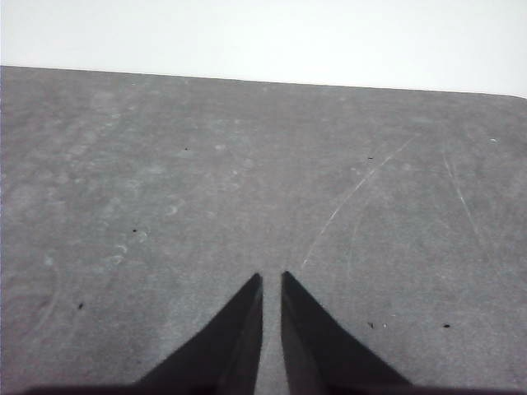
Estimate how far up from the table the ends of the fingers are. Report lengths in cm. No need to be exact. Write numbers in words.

Twelve centimetres.

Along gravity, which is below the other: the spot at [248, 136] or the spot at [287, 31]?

The spot at [248, 136].

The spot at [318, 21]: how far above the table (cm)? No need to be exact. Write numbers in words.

Eleven centimetres.

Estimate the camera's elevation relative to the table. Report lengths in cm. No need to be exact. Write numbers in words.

Twenty-one centimetres.

